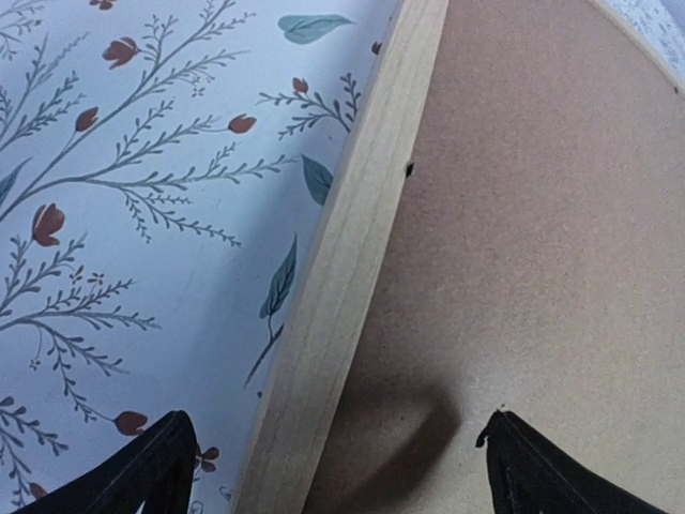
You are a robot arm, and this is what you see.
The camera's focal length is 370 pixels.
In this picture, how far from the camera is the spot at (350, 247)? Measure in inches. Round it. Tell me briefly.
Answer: Along the camera's viewing axis, the spot at (350, 247) is 4 inches out.
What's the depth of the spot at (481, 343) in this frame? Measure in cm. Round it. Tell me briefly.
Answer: Seen from the camera, the spot at (481, 343) lies at a depth of 11 centimeters.
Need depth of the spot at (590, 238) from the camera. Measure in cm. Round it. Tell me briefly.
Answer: Looking through the camera, the spot at (590, 238) is about 13 centimeters away.
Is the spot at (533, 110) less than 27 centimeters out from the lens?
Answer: Yes
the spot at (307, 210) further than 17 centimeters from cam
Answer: No
